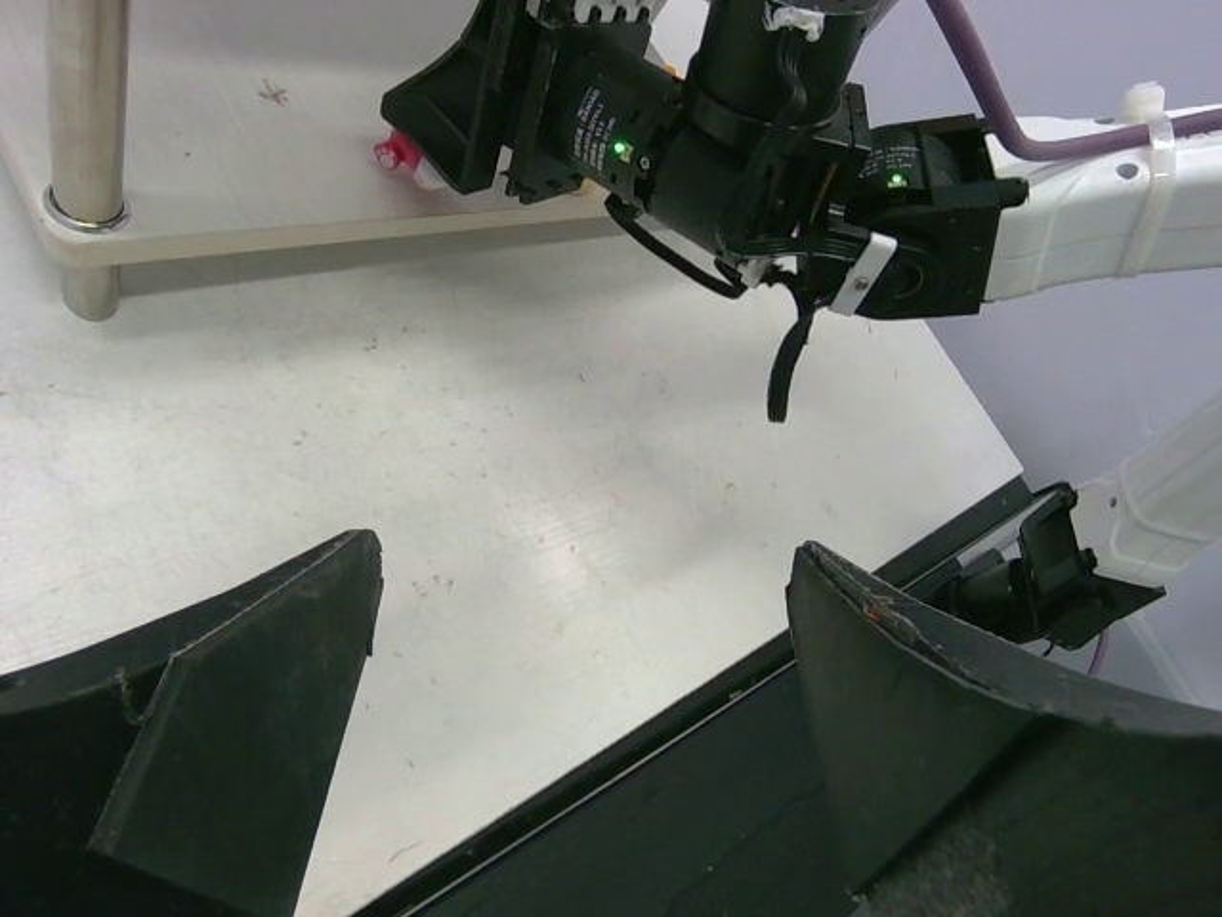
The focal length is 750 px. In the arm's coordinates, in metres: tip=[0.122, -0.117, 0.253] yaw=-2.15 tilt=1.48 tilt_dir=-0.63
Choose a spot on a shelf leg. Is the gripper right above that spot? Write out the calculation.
Shelf leg: at (90, 96)
Going straight down, the gripper lands at: (315, 764)
Error right in the picture ≈ -0.151 m
Error up in the picture ≈ 0.189 m
Picture right, in the arm's axes = (cos(yaw), sin(yaw)) = (cos(-2.15), sin(-2.15)) = (-0.547, -0.837)
Picture up, in the arm's axes = (-sin(yaw), cos(yaw)) = (0.837, -0.547)
Move = error right × picture right + error up × picture up = -0.151 × (-0.547, -0.837) + 0.189 × (0.837, -0.547) = (0.241, 0.023) m
Goal = tip + move = (0.122, -0.117) + (0.241, 0.023) = (0.363, -0.094) m
Distance to move = √(0.241² + 0.023²) = 0.242 m
Lined up (within 0.02 m)? 0.242 ≥ 0.02, so no
